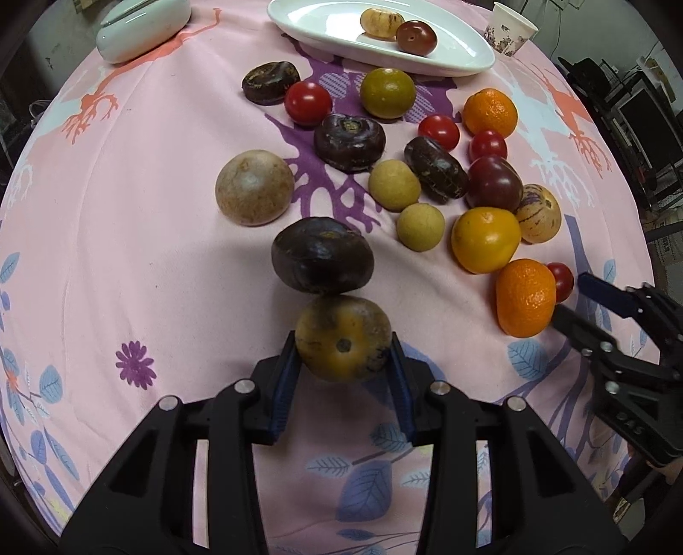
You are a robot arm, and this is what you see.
- How wide does the dark purple fruit at (316, 255) measure?
A) 2.8 centimeters
B) 5.8 centimeters
C) 4.0 centimeters
D) 8.3 centimeters
- C
- Which is farther out, the dark purple fruit at (316, 255) or the brown fruit at (539, 214)?
A) the brown fruit
B) the dark purple fruit
- A
- Give me the direct distance from the brown fruit at (539, 214) to the dark purple fruit at (316, 255).
A) 24.7 centimeters
B) 8.5 centimeters
C) 14.5 centimeters
- C
